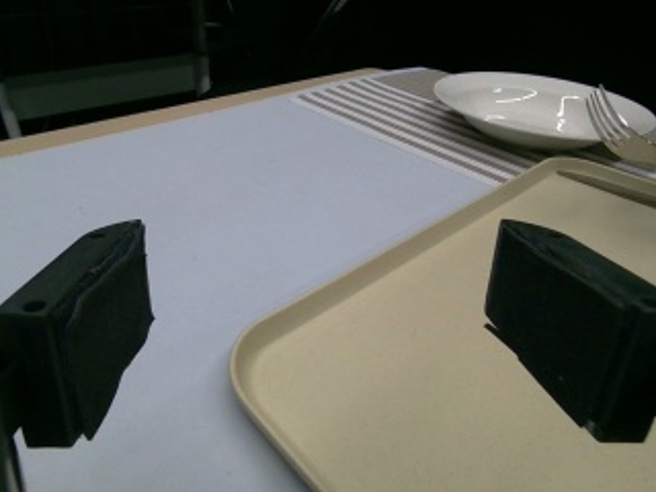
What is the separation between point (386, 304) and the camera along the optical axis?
0.25 meters

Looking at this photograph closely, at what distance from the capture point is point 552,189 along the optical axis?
387mm

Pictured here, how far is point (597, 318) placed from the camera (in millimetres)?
77

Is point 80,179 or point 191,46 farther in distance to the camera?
point 191,46

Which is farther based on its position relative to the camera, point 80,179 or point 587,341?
point 80,179

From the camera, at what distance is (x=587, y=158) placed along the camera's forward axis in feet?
1.47

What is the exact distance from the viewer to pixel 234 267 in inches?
10.77

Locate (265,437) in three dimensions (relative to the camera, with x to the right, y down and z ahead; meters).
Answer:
(-0.026, 0.080, 0.183)

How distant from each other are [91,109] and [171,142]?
4.801 feet

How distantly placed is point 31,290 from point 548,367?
9.3cm

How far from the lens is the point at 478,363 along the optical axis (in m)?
0.22

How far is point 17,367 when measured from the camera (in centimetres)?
6.3

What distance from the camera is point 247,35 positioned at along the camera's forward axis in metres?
1.98

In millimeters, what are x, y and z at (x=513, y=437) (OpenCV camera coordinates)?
(77, 80, 192)

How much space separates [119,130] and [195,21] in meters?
1.54

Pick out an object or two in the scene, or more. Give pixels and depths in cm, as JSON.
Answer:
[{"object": "plate", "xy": [542, 101], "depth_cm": 53.8}]

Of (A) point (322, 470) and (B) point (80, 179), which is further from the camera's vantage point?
(B) point (80, 179)

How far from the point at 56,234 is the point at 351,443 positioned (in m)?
0.24
